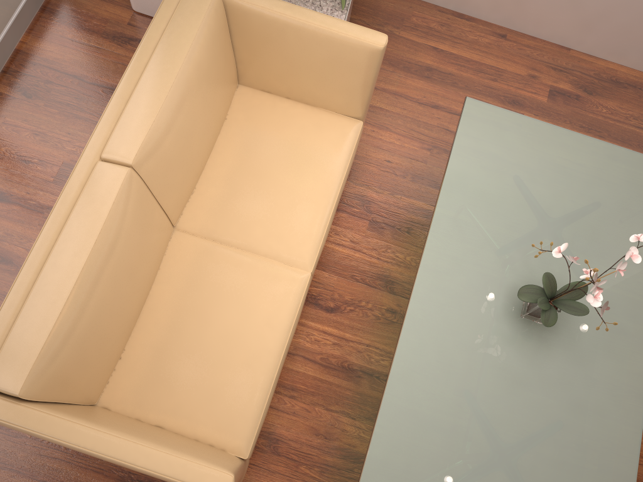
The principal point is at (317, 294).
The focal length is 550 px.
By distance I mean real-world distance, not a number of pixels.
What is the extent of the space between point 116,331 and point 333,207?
99 centimetres

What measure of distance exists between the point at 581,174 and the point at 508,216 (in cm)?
40

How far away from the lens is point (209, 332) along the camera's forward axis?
2.11 metres

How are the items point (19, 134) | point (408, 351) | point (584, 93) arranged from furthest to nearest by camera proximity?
1. point (584, 93)
2. point (19, 134)
3. point (408, 351)

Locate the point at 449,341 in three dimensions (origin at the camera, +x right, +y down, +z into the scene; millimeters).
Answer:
(486, 170, 2034)

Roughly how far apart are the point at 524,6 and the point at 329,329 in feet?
6.95

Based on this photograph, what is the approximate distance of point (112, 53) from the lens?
9.64 ft

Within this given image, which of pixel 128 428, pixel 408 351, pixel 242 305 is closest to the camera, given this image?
pixel 128 428

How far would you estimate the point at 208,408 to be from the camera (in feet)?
6.65

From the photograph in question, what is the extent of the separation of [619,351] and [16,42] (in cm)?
319

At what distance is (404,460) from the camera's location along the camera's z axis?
1.89 metres

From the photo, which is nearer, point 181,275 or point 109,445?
point 109,445

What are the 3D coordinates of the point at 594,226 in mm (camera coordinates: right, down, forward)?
(1114, -276, 2230)

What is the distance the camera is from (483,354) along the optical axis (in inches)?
80.0

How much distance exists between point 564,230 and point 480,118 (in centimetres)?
58

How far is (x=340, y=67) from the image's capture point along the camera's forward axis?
225 centimetres

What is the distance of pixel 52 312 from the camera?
1.67 metres

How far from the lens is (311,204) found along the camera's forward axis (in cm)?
230

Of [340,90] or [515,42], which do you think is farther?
[515,42]

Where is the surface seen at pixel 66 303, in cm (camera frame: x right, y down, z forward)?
(-76, 3, 168)

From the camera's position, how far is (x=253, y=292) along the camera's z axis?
2.17m

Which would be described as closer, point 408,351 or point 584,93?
point 408,351

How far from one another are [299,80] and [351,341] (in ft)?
3.86
